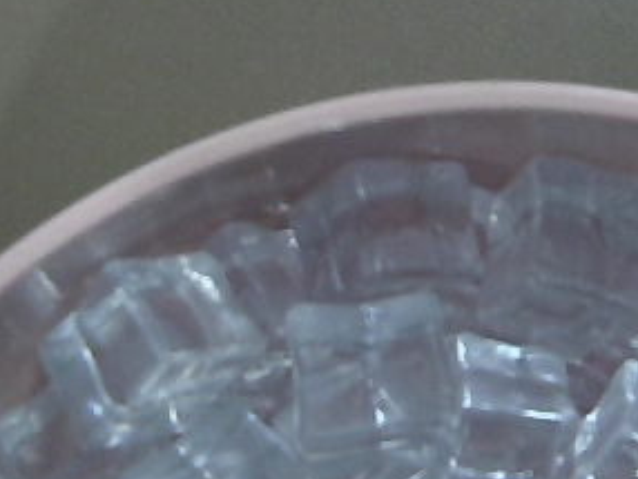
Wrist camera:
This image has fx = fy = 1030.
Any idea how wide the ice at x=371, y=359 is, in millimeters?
About 25 mm.
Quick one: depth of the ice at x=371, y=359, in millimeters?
About 163 mm.
